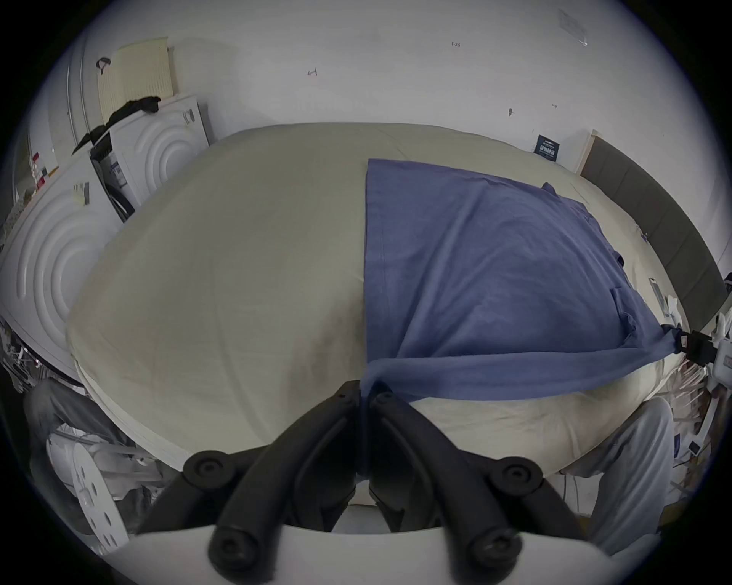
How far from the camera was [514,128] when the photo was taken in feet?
2.397

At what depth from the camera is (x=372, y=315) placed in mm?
195

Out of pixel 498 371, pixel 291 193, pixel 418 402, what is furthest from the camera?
pixel 291 193

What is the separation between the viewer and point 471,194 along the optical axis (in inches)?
13.36

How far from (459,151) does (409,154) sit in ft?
0.642

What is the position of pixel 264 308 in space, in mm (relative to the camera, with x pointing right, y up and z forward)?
(-102, -15, 202)

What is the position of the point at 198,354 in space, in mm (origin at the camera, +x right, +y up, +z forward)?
(-169, -61, 170)

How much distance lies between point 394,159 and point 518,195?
0.947ft

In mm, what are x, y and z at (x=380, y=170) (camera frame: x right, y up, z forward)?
(27, 237, 371)

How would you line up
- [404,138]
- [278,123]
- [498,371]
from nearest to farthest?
[498,371] < [404,138] < [278,123]

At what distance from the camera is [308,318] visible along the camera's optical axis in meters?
0.196

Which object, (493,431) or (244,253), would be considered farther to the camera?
(244,253)

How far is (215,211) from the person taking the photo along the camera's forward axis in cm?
31.2

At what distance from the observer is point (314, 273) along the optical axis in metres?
0.228

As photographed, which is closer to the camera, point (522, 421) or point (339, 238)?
point (522, 421)

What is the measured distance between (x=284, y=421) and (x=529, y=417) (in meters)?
0.212

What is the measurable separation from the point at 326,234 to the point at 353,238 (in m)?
0.035

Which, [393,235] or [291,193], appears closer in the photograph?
[393,235]

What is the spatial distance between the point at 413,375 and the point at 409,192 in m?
0.303

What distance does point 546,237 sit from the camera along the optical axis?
0.913ft

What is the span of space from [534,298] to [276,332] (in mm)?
280

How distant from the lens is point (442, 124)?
2.622 ft

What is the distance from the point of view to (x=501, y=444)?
128 mm
